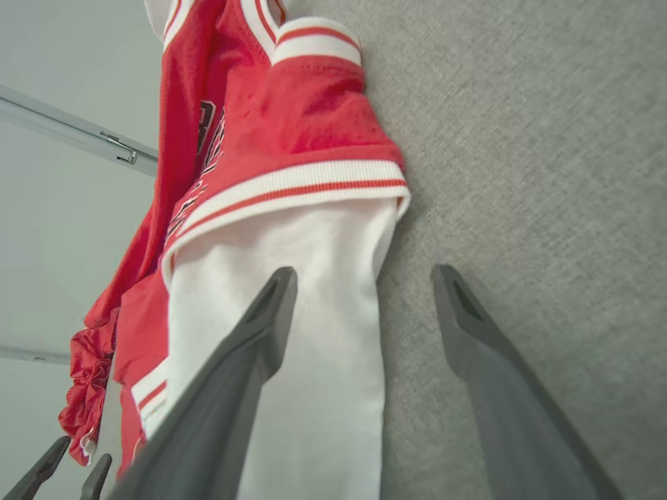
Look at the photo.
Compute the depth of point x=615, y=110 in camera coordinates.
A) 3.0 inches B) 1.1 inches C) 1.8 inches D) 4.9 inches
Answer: A
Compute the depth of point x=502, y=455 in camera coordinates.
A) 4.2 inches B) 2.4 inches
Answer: B
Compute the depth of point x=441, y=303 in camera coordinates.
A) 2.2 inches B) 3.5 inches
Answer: B
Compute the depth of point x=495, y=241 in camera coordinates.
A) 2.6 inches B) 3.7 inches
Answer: B
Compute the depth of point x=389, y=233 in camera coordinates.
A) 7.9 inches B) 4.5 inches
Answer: B
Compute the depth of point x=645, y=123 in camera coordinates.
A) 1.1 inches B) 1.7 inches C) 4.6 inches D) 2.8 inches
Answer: D
